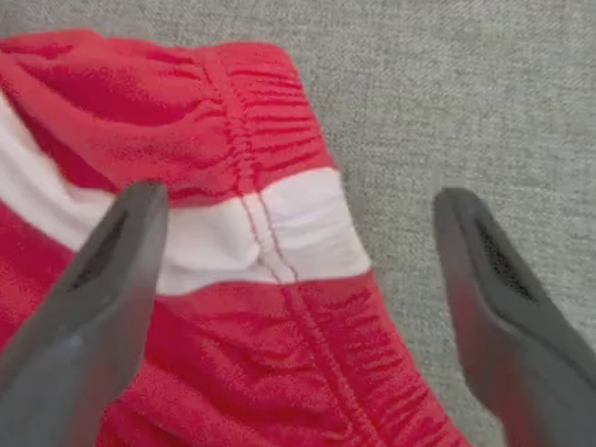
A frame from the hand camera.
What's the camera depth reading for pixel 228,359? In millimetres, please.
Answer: around 119 mm
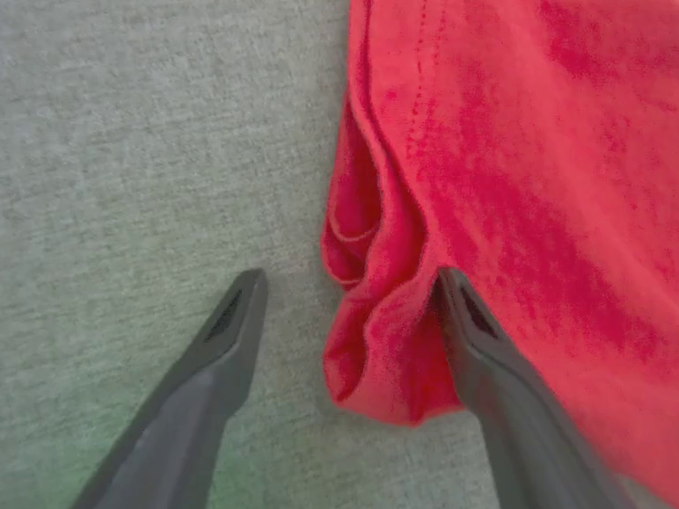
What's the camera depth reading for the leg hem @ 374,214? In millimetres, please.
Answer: around 101 mm
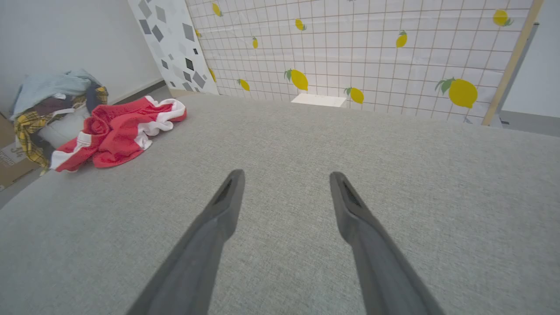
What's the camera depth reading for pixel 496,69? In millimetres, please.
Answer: around 575 mm
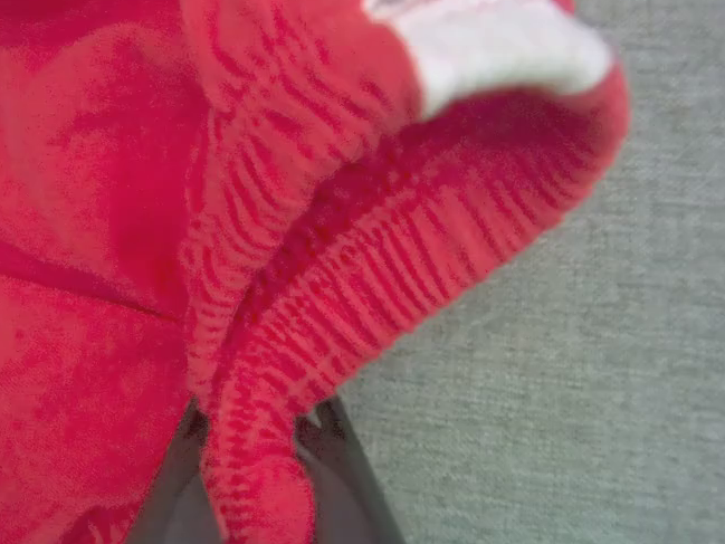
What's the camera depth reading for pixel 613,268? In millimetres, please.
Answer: around 108 mm
